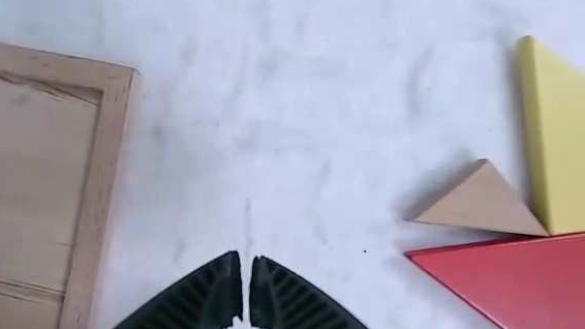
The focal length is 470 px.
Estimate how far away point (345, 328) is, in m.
0.100
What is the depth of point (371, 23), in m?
0.164
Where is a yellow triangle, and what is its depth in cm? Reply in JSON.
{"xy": [554, 140], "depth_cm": 15.6}
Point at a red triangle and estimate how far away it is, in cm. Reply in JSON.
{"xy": [514, 282], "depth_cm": 15.8}
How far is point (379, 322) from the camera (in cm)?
17.0
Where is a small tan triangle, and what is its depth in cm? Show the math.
Pixel: (482, 206)
Edges: (477, 228), (485, 158)
Size in pixels = √((485 - 477)² + (228 - 158)²) = 70 px
Actual size ≈ 2.3 cm
Depth = focal length × actual size / size in pixels = 470 × 2.3 / 70 = 15.4 cm
